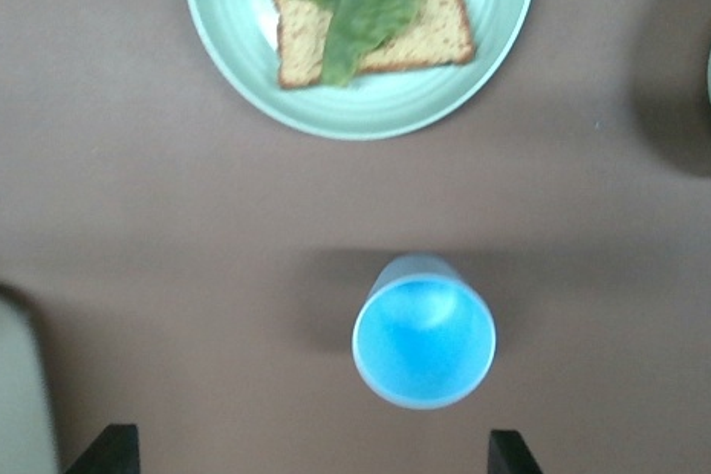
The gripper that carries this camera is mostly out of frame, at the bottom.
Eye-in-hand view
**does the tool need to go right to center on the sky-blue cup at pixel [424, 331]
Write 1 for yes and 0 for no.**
1

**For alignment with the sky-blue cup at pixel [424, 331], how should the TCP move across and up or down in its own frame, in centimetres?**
Shift 5.9 cm to the right and 2.3 cm down.

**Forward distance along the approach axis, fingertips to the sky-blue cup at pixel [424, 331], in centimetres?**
Close to 24.1 cm.

